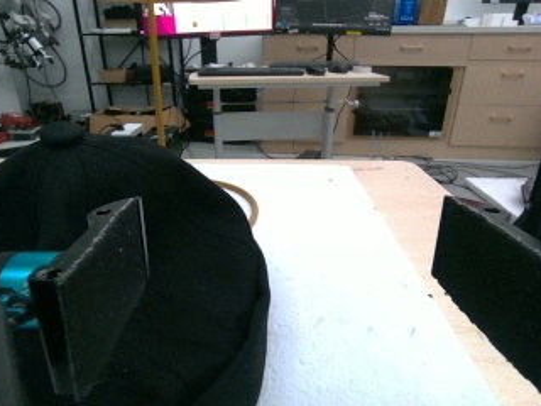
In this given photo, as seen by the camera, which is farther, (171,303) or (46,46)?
(46,46)

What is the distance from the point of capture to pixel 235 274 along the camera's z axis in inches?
6.78

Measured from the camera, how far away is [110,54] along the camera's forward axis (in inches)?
120.44

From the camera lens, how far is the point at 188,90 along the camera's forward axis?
2688mm

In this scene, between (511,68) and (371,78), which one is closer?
(371,78)

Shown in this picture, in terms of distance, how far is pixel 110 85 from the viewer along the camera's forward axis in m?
2.93

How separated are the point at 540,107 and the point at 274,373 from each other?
2883 millimetres

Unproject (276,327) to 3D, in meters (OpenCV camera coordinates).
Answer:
(0.003, 0.068, 0.202)

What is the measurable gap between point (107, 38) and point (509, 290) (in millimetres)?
3551

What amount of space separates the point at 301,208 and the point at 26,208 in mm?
239

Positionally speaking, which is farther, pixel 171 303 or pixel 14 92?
pixel 14 92

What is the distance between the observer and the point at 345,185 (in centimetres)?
39.8

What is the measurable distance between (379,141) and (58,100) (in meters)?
2.62

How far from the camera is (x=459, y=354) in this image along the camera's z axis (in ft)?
0.61

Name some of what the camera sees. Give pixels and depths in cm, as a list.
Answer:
- cap [173, 246]: 16.7 cm

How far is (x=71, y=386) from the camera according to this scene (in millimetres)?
63

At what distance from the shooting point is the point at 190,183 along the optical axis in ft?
0.58

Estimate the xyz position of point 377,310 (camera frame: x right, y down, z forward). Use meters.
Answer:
(0.062, 0.062, 0.216)
